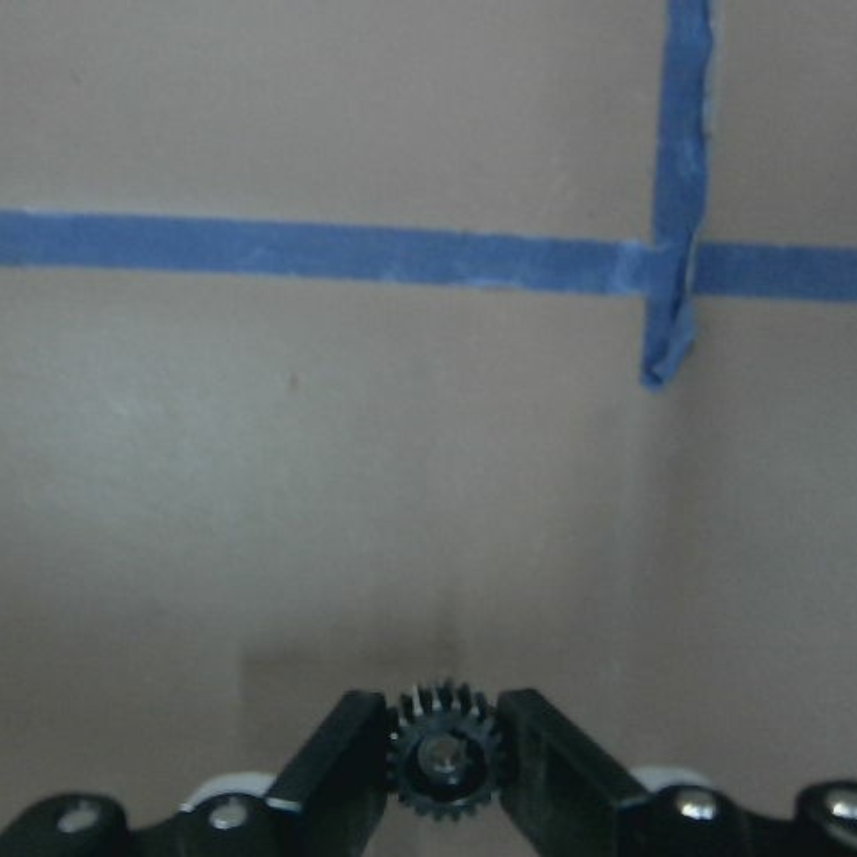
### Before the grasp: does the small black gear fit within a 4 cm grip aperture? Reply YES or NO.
YES

